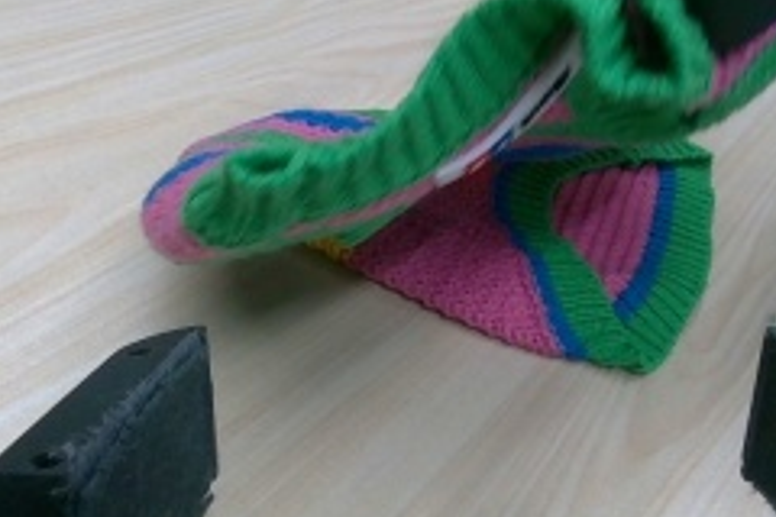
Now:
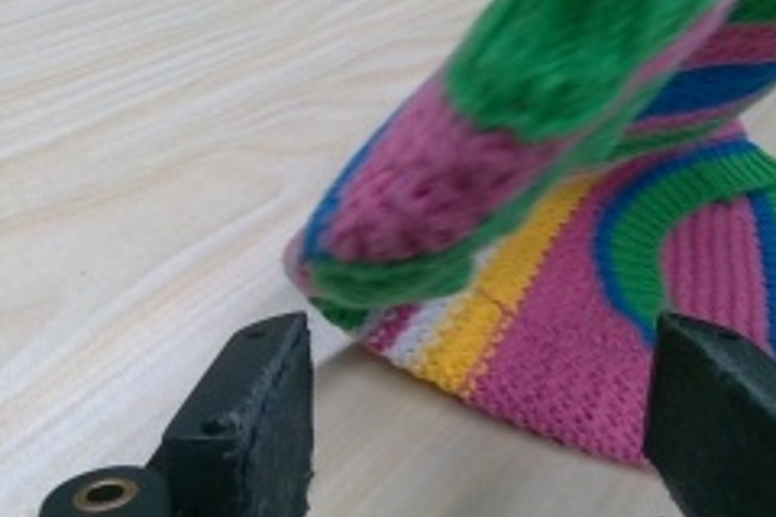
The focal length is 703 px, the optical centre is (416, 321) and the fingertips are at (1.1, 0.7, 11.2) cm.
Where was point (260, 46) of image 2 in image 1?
[250, 21]
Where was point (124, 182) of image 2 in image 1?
[127, 121]
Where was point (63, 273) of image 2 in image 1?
[72, 187]
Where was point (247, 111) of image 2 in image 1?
[235, 72]
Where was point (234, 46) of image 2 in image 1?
[227, 20]
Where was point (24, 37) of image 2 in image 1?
[41, 0]
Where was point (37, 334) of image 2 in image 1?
[50, 230]
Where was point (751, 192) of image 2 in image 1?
[660, 164]
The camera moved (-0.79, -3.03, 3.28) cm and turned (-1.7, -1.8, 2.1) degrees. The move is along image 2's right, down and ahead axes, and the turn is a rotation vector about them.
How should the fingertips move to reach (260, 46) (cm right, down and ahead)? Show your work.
In image 1: (250, 21)
Lens distortion: small
With the camera's turn undone = (250, 21) rotated by (1.7, 1.8, -2.1) degrees = (260, 4)
Parallax in y = 4 − 46 = -42 px
Pixels from centre = 4 − 321 = -317 px
Depth = (focal length × move down − pixels from centre × move ahead) / parallax = (703 × (-3.03) − (-317) × 3.28) / (-42) = (-2130.09 − (-1039.76)) / (-42) = -1090.33 / (-42) = 26.0 cm
Right of the camera = (x − centre x) × depth / focal length = (260 − 416) × 26.0 / 703 = -5.8 cm
Down from the camera = (y − centre y) × depth / focal length = (46 − 321) × 26.0 / 703 = -10.2 cm
From the fingertips = (right, down, depth) − fingertips = (-5.8, -10.2, 26.0) − (1.1, 0.7, 11.2) = (-6.9, -10.9, 14.8) cm
Between the fingers? no
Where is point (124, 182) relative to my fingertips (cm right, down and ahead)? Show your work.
In image 1: (127, 121)
Lens distortion: small
With the camera's turn undone = (127, 121) rotated by (1.7, 1.8, -2.1) degrees = (143, 111)
Parallax in y = 111 − 182 = -71 px
Pixels from centre = 111 − 321 = -210 px
Depth = (focal length × move down − pixels from centre × move ahead) / parallax = (703 × (-3.03) − (-210) × 3.28) / (-71) = (-2130.09 − (-688.8)) / (-71) = -1441.29 / (-71) = 20.3 cm
Right of the camera = (x − centre x) × depth / focal length = (124 − 416) × 20.3 / 703 = -8.4 cm
Down from the camera = (y − centre y) × depth / focal length = (182 − 321) × 20.3 / 703 = -4.0 cm
From the fingertips = (right, down, depth) − fingertips = (-8.4, -4.0, 20.3) − (1.1, 0.7, 11.2) = (-9.5, -4.7, 9.1) cm
Between the fingers? no
